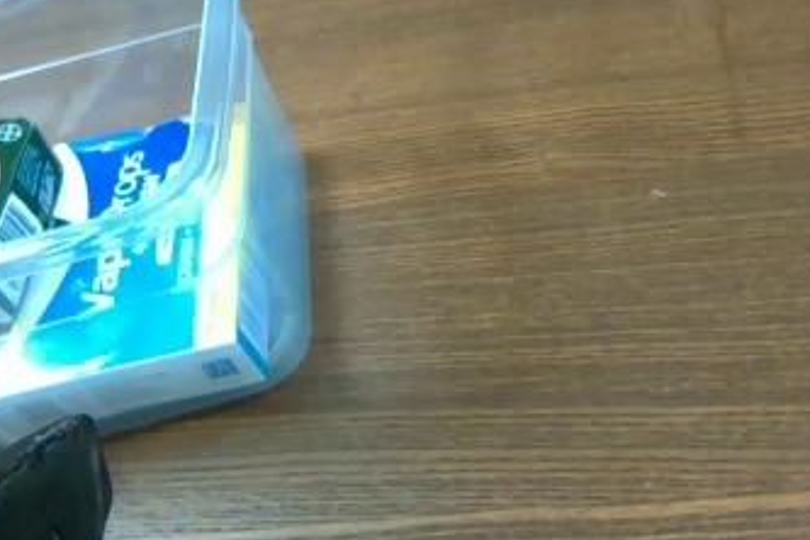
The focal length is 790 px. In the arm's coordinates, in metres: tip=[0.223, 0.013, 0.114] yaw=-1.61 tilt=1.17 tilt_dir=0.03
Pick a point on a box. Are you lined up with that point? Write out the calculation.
Box: at (93, 47)
Spot straight below the gripper: below the picture
Gap right in the picture ≈ -0.165 m
Gap up in the picture ≈ 0.185 m
Picture right, in the arm's axes = (cos(yaw), sin(yaw)) = (cos(-1.61), sin(-1.61)) = (-0.039, -0.999)
Picture up, in the arm's axes = (-sin(yaw), cos(yaw)) = (0.999, -0.039)
Move = gap right × picture right + gap up × picture up = -0.165 × (-0.039, -0.999) + 0.185 × (0.999, -0.039) = (0.191, 0.158) m
Target = tip + move = (0.223, 0.013) + (0.191, 0.158) = (0.414, 0.171) m
Distance to move = √(0.191² + 0.158²) = 0.248 m
Lined up (within 0.02 m)? 0.248 ≥ 0.02, so no
